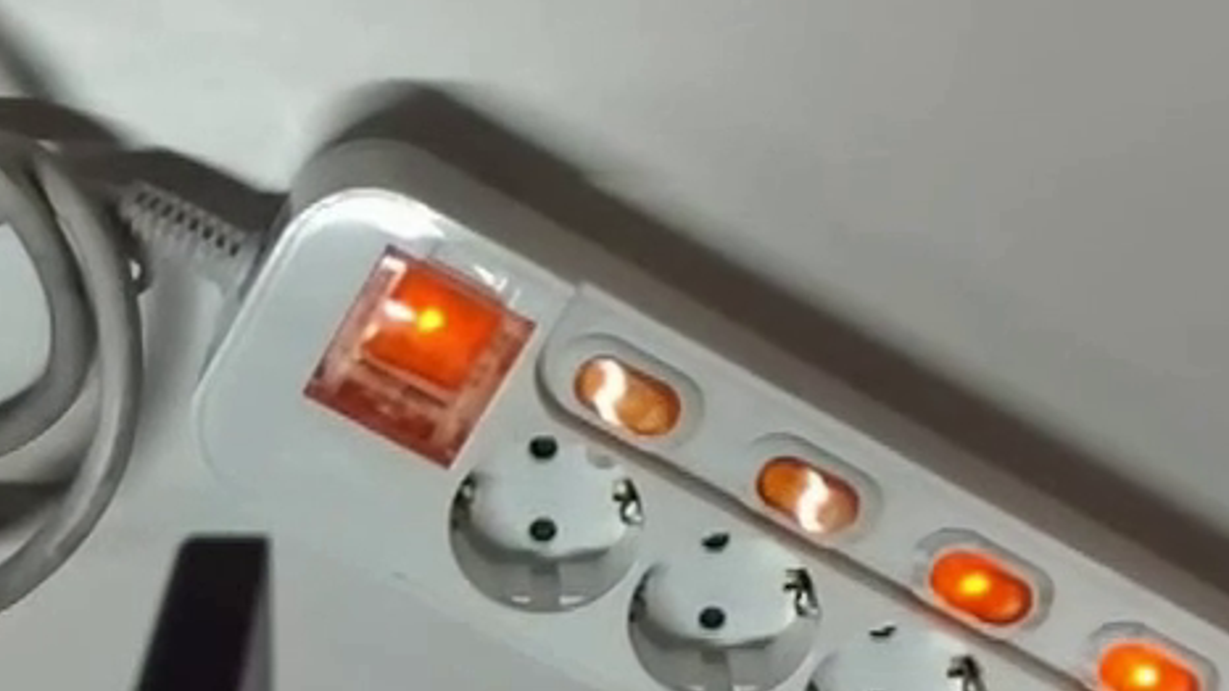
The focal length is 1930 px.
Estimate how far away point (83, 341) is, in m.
0.400
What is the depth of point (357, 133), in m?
0.398
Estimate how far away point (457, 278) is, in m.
0.372
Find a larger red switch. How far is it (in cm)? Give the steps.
Position in the image: (428, 336)
Opposite edges: (375, 434), (468, 275)
Size in the image = sqrt((468 - 375)**2 + (434 - 275)**2) = 184 px
True size ~ 3.7 cm
Distance from the camera = focal length * true size / size in the image = 1930 * 3.7 / 184 = 38.8 cm
